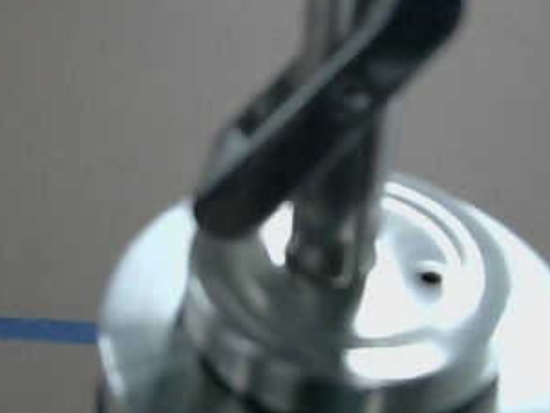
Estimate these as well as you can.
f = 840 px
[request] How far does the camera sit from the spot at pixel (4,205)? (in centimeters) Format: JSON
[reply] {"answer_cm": 35.0}
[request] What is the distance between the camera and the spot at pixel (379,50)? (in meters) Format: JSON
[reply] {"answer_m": 0.068}
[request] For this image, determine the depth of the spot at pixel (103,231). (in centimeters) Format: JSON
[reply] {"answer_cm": 34.2}
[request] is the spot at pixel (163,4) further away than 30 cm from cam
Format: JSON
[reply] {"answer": true}
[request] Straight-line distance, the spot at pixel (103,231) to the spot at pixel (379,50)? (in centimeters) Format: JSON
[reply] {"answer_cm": 28.6}
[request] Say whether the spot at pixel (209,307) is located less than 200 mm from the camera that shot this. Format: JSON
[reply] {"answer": true}
